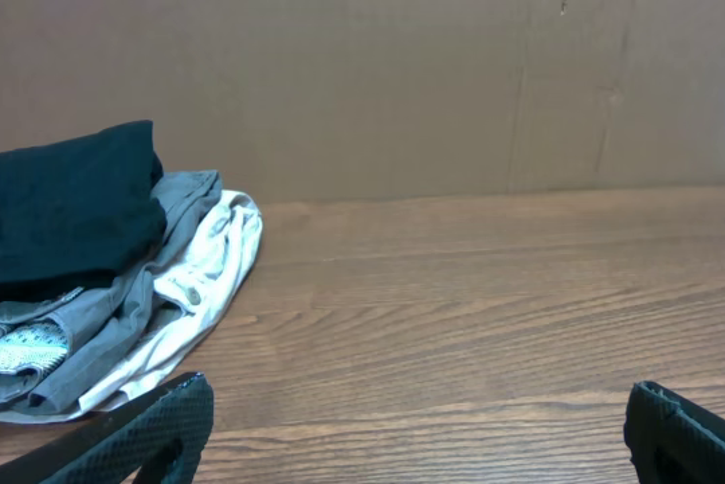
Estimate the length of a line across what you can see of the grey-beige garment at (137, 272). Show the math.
True size ~ 25.8 cm
Endpoints: (18, 411), (219, 178)
Size in the image = sqrt((219 - 18)**2 + (411 - 178)**2) = 308 px
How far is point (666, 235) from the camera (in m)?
0.54
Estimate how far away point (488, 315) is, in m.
0.40
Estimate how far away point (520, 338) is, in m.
0.37
